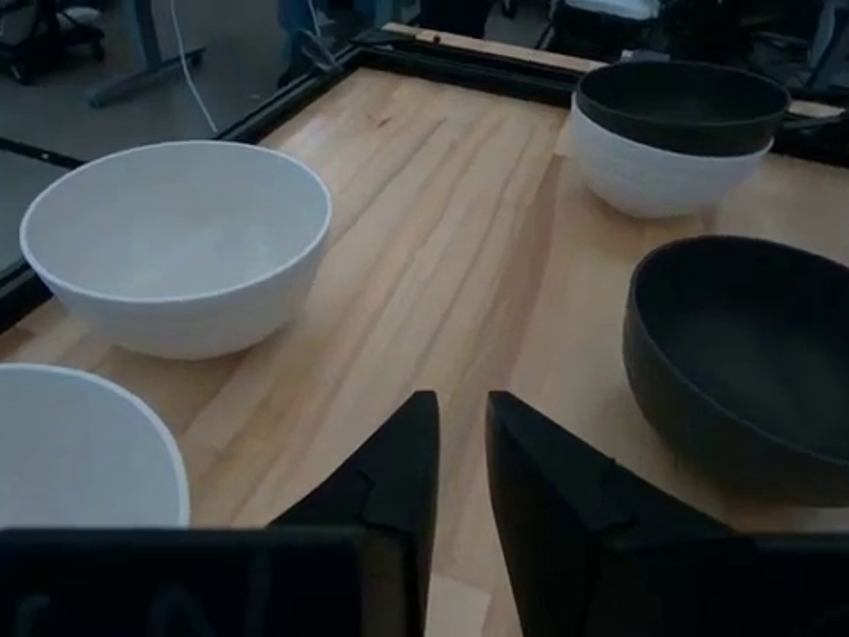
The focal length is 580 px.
Compared with the black bowl at (807, 386), the white bowl at (174, 236) sits to the left in the photo.
The way the black bowl at (807, 386) must go, vertically in the frame, to land at the white bowl at (174, 236) is up.
